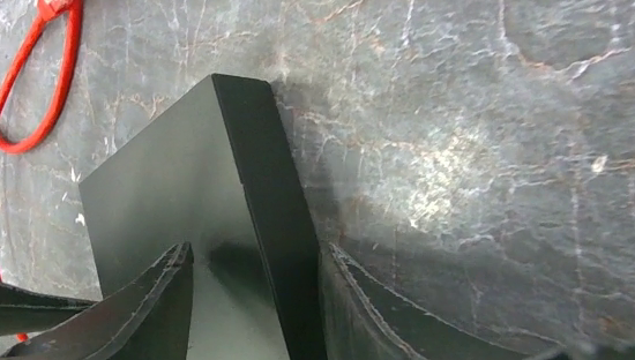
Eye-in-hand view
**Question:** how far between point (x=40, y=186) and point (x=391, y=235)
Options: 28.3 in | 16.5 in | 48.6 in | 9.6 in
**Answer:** 9.6 in

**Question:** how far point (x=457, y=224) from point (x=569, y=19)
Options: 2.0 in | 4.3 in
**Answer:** 2.0 in

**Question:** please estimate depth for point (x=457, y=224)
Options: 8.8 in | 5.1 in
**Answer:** 5.1 in

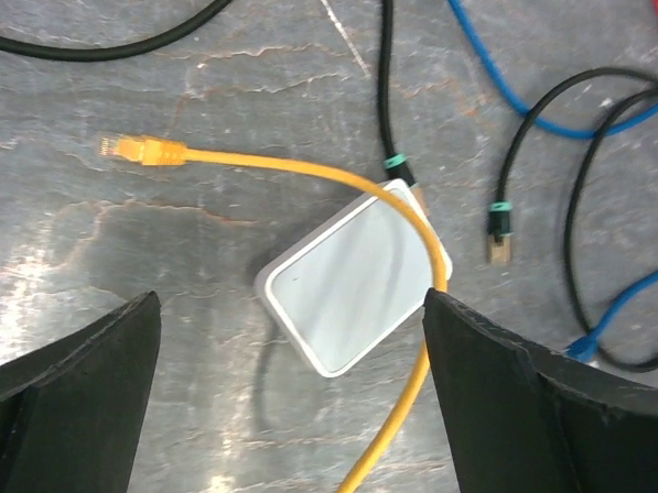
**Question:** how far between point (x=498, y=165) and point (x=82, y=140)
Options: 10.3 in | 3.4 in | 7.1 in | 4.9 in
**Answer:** 10.3 in

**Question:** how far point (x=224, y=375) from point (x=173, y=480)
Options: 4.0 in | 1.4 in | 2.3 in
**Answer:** 2.3 in

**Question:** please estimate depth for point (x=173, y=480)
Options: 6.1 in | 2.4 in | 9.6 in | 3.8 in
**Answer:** 9.6 in

